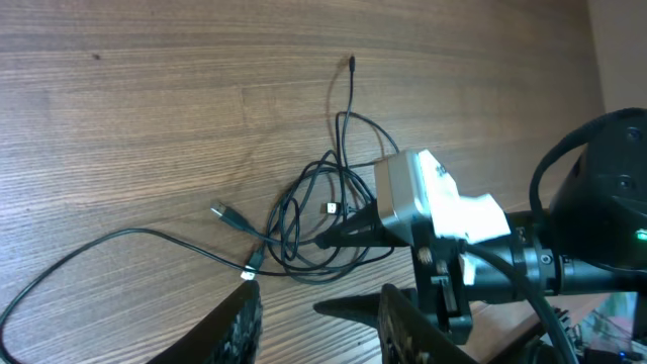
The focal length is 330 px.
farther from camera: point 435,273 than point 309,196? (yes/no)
no

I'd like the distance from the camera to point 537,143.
25.6 inches

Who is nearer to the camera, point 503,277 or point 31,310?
point 503,277

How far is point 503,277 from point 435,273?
1.7 inches

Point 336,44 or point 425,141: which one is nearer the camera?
point 336,44

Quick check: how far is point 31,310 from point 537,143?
31.0 inches

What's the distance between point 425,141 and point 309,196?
8.4 inches

